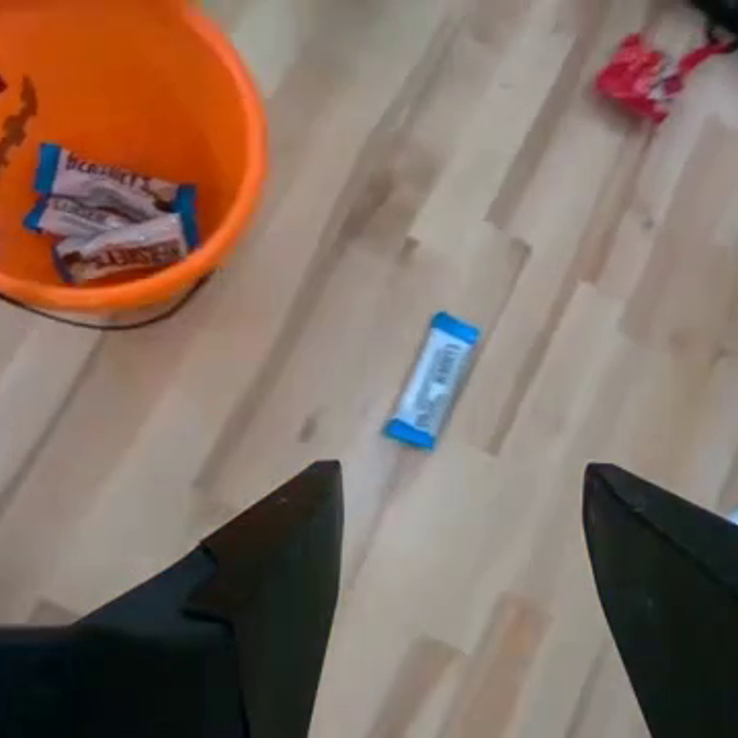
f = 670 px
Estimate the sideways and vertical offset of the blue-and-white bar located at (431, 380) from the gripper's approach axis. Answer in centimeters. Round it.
1 right, 10 down
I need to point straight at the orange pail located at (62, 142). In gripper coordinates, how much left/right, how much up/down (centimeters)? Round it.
22 left, 5 up
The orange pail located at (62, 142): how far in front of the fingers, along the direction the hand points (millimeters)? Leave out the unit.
325
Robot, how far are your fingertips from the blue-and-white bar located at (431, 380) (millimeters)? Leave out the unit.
349
